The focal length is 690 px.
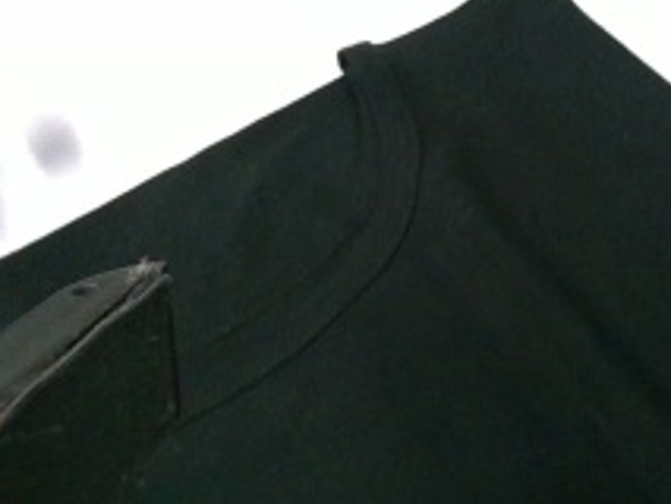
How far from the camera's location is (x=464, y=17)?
31.7cm

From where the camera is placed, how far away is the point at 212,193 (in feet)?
0.966

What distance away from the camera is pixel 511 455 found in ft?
0.678

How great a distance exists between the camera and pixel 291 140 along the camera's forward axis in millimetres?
301

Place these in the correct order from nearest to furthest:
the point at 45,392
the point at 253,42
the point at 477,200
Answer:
the point at 45,392
the point at 477,200
the point at 253,42

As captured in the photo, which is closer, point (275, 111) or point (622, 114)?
point (622, 114)

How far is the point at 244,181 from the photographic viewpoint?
0.966 ft

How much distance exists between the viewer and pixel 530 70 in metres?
0.287

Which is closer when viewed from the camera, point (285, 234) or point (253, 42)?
point (285, 234)

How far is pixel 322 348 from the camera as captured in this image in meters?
0.242

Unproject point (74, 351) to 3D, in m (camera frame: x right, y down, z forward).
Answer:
(-0.026, 0.010, 0.073)

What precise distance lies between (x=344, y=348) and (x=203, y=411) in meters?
0.051

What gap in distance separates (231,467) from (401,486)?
56 millimetres

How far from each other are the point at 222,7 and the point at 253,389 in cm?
21.8

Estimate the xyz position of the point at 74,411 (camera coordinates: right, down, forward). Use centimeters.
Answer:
(-2.5, 1.6, 7.3)

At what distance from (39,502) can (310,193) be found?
220mm

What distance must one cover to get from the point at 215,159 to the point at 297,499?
15.1 cm

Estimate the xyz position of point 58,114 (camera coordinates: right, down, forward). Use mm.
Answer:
(-130, -66, 347)

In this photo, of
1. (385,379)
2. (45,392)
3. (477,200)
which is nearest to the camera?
(45,392)

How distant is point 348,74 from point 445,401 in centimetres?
16.2

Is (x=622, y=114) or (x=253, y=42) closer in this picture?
(x=622, y=114)

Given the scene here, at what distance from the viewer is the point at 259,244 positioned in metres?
0.274

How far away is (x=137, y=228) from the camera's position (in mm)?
293
